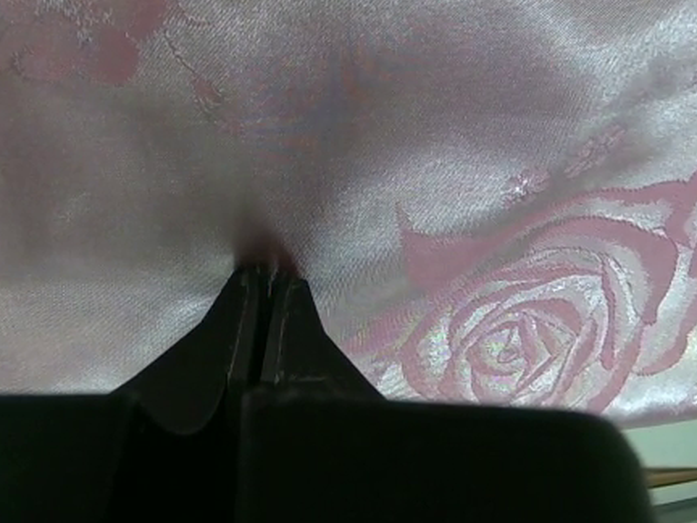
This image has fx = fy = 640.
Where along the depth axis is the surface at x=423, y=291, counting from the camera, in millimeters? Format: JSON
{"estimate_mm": 161}

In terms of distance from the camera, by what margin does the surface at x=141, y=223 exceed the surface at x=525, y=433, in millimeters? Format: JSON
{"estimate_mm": 86}

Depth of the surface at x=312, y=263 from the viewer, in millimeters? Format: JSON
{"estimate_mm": 143}

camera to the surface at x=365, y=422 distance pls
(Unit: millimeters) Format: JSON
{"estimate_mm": 35}

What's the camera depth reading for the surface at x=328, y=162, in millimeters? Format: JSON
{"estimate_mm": 122}

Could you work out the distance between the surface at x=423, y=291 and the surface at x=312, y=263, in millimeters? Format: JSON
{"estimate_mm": 33}

